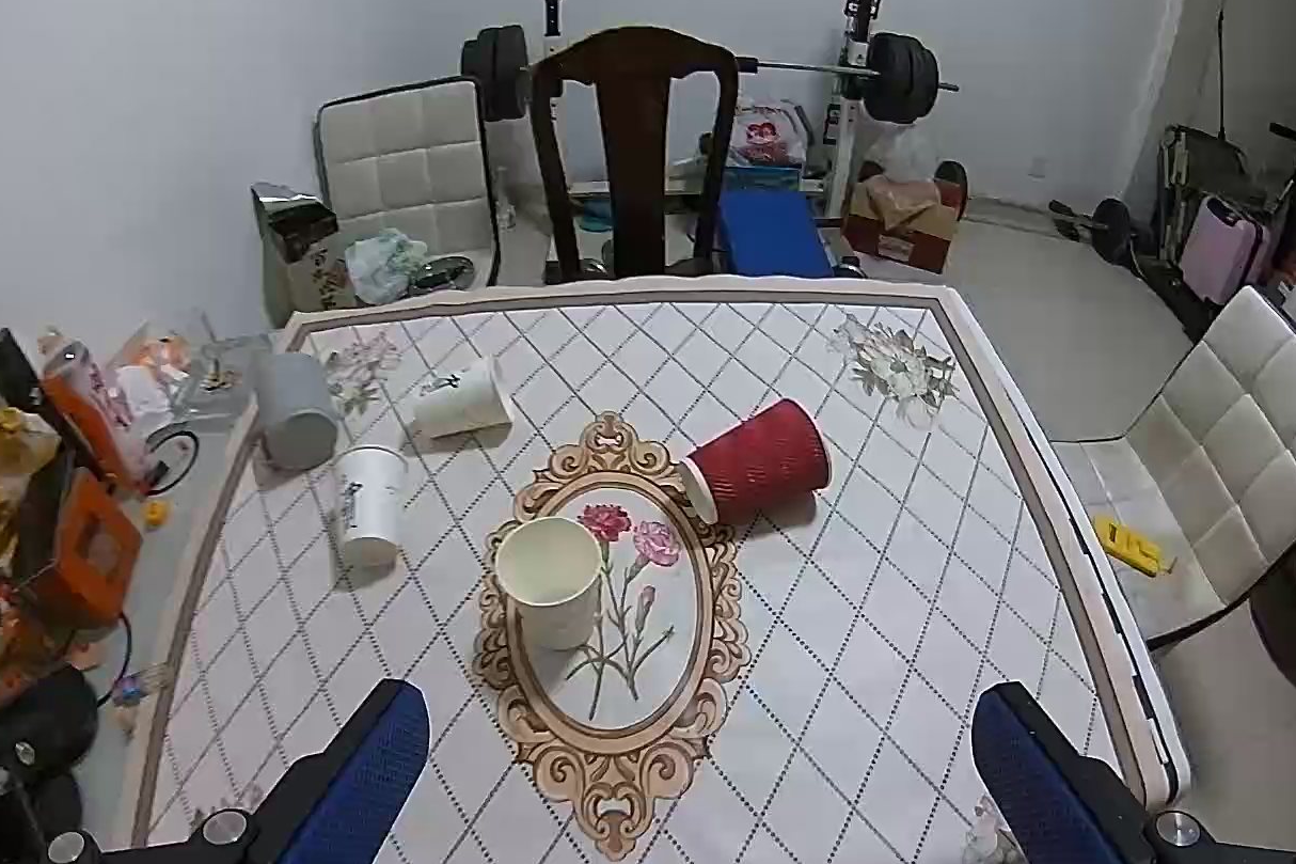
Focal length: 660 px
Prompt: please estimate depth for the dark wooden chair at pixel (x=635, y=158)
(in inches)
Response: 49.8 inches

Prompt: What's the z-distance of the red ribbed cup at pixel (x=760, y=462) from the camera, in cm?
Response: 55.5 centimetres

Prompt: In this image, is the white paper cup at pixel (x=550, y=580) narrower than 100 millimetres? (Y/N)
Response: Y

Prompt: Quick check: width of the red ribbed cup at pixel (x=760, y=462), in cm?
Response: 7.7 centimetres

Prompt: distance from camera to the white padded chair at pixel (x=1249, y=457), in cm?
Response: 82.6 centimetres

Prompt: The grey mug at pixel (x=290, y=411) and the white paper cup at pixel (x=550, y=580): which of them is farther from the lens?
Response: the grey mug

